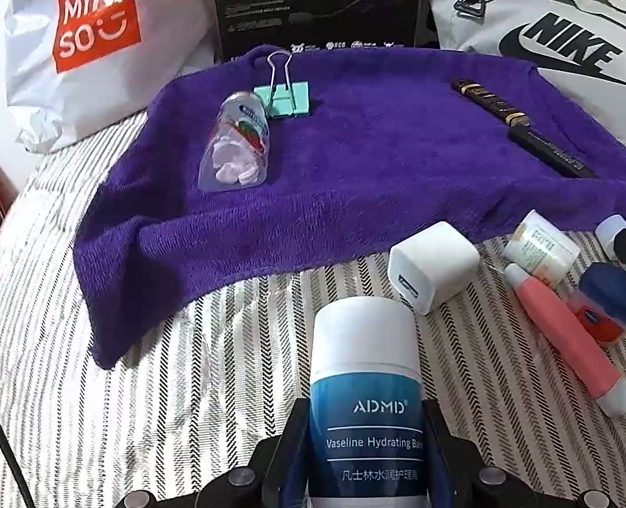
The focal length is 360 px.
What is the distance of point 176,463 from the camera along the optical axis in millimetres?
114

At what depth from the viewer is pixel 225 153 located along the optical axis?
18.7 centimetres

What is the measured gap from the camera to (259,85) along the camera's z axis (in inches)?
10.95

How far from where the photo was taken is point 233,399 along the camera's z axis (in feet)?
0.426

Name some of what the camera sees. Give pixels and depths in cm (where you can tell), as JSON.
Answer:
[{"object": "teal binder clip", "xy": [283, 97], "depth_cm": 25.2}, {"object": "purple towel", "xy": [371, 172], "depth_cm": 20.4}, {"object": "white charger cube", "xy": [432, 268], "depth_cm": 13.3}, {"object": "white shopping bag", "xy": [100, 22]}, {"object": "long dark stick", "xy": [521, 126], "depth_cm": 22.7}, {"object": "clear mint bottle", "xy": [238, 149]}]

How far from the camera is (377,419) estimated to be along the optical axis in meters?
0.085

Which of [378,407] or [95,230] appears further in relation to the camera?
[95,230]

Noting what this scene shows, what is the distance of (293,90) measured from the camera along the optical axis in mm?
251

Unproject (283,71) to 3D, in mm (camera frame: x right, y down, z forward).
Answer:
(-27, -142, 249)

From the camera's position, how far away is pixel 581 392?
11.2 centimetres

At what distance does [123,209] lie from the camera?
0.157 metres

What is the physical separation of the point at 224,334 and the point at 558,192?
0.175 metres

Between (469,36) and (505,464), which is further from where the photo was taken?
(469,36)

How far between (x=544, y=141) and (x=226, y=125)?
21.5cm

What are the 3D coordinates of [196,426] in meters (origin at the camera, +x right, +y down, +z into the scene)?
(-0.048, 0.065, 0.123)

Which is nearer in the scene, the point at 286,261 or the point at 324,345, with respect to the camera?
the point at 324,345

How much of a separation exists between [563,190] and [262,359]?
0.166m

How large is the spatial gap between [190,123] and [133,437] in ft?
0.731
